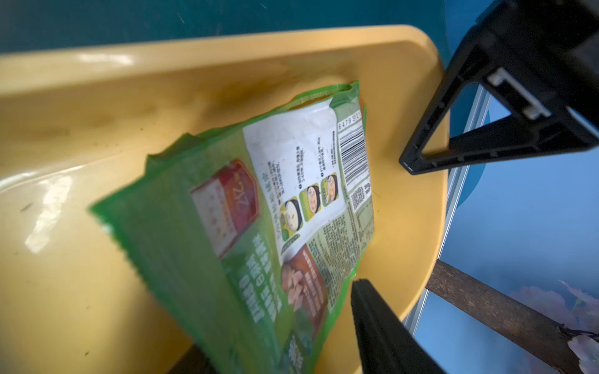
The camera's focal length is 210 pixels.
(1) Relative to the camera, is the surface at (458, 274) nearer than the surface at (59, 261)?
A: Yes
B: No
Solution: B
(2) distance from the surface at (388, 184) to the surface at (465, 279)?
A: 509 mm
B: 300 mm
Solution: B
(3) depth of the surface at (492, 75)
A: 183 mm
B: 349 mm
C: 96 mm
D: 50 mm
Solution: C
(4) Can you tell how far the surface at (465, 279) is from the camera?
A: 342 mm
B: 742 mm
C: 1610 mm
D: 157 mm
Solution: A
